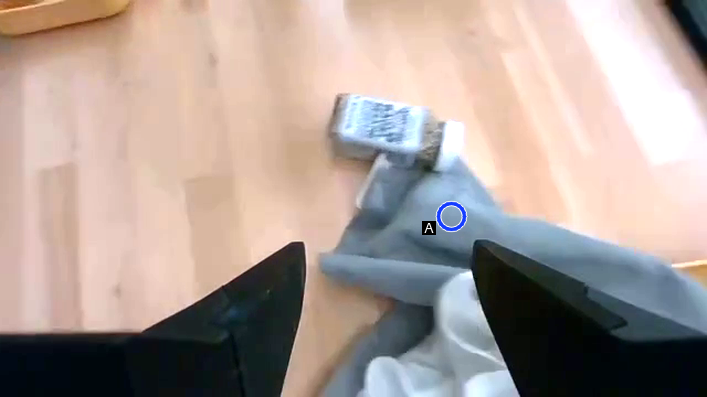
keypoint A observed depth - 0.245 m
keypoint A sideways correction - 0.057 m right
